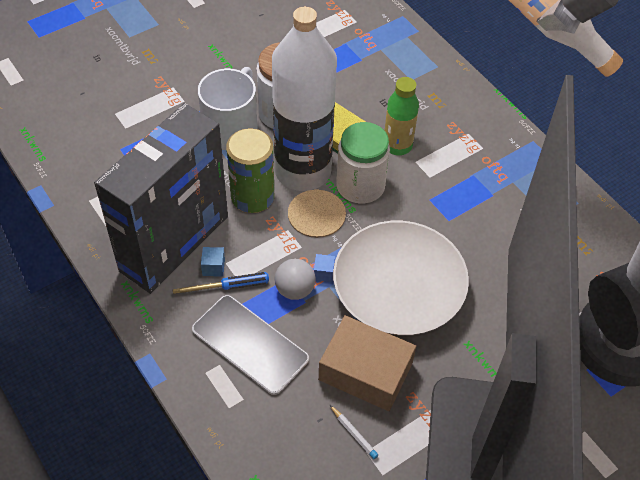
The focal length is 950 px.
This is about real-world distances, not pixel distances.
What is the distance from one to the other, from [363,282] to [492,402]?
331mm

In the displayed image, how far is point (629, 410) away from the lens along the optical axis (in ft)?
4.12

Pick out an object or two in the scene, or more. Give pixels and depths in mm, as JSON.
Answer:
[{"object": "coaster", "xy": [316, 213], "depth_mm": 1421}, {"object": "bottle", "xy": [402, 116], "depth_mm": 1420}]

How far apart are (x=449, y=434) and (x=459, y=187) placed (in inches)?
16.18

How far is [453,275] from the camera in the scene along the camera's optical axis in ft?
4.41

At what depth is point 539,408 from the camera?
0.94m

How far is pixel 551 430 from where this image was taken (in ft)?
2.84

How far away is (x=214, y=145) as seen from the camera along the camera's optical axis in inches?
49.94

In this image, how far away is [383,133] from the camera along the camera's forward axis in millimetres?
1374

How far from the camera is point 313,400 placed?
125.2 cm

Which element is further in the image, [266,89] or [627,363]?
[266,89]

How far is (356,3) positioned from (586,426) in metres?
0.85

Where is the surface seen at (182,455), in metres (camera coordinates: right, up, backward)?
(-0.302, -0.473, -2.096)

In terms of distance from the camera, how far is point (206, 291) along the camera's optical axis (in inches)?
52.91

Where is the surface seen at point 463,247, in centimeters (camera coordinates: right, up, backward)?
(21.0, -1.1, -139.7)

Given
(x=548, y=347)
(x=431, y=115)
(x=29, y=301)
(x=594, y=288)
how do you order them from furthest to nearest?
(x=29, y=301), (x=431, y=115), (x=594, y=288), (x=548, y=347)

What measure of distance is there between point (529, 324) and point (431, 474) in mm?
258

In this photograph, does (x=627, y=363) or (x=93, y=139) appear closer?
(x=627, y=363)
